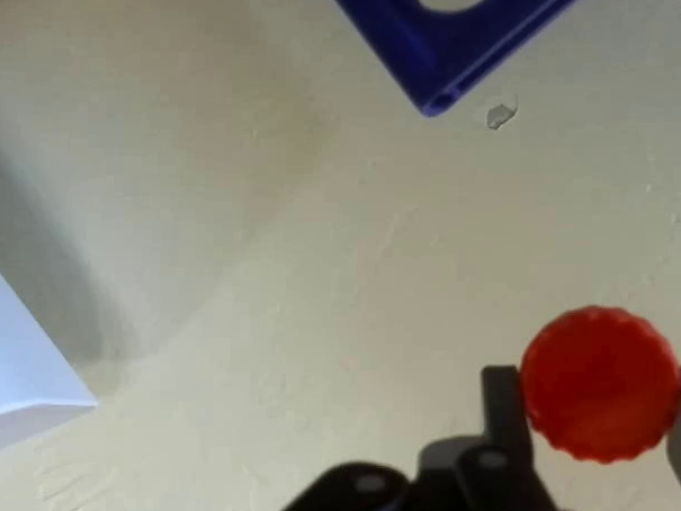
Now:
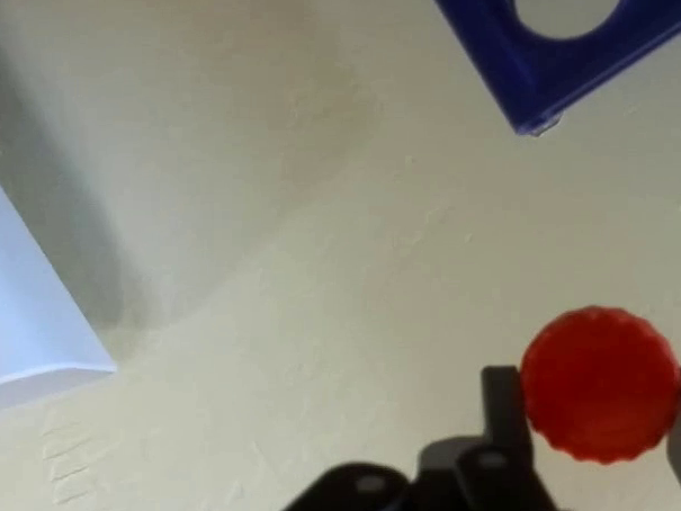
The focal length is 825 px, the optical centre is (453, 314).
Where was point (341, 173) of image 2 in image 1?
[305, 186]
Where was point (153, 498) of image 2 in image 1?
out of view
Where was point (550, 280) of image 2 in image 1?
[524, 273]
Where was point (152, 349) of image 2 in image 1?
[135, 381]
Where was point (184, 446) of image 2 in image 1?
[176, 475]
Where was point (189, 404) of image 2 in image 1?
[177, 433]
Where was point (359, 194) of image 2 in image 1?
[324, 205]
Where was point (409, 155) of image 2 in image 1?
[370, 161]
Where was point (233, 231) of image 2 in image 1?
[204, 254]
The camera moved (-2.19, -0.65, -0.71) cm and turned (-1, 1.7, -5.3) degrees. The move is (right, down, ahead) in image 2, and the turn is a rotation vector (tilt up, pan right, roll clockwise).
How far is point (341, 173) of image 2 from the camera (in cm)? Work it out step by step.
In image 1: (305, 186)
Lens distortion: small
Corrected for the turn = (305, 186) rotated by (1, -1.7, 5.3) degrees = (292, 156)
Disparity in x = 292 - 341 = -49 px
Pixels from centre = 292 - 453 = -161 px
Depth = (focal length * move right - pixels from centre * move ahead) / disparity = (825 * (-2.19) - (-161) * (-0.71)) / (-49) = (-1806.75 - 114.31) / (-49) = -1921.06 / (-49) = 39.2 cm
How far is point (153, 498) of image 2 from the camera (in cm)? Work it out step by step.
In image 1: out of view, so can't triangulate
Depth by eye ~ 42.9 cm
